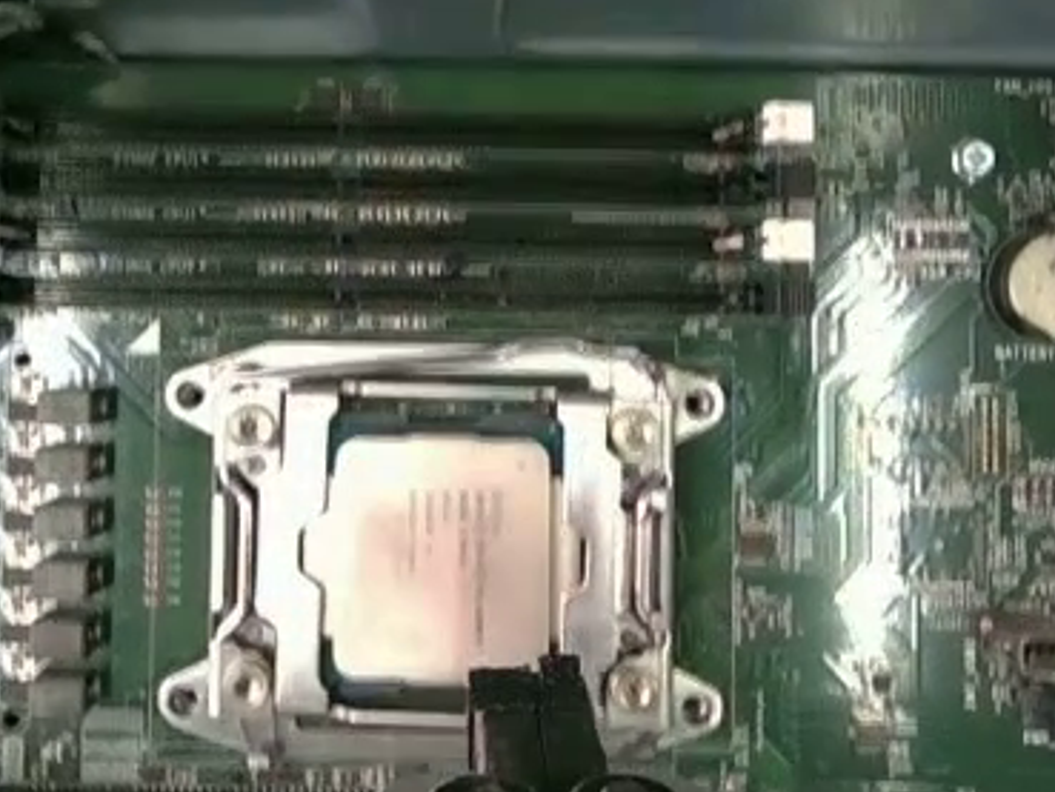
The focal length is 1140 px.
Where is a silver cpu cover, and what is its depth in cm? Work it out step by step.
Pixel: (441, 510)
Edges: (213, 551), (670, 551)
Size in pixels = 670 - 213 = 457 px
Physical size ≈ 8.2 cm
Distance from the camera = focal length · physical size / size in pixels = 1140 · 8.2 / 457 = 20.5 cm
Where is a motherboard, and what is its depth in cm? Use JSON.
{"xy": [104, 438], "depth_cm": 21.0}
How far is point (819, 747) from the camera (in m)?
0.21
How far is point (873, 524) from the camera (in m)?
0.21
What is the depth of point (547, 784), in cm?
11.9
